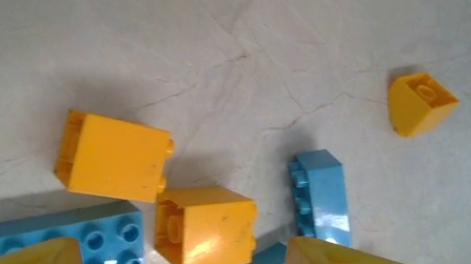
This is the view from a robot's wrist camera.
1. Which direction should the narrow blue brick near (320, 196) be nudged, left or right, to bring it sideways toward the yellow cube near (204, 228) in the picture?
left
2. Seen from the camera, does reaching the narrow blue brick near (320, 196) from its left put the hand between the yellow cube near (204, 228) and the narrow blue brick near (320, 196)?
yes
3. Would the test x > width / 2 evaluate to true for the blue studded brick near (94, 241)?
no
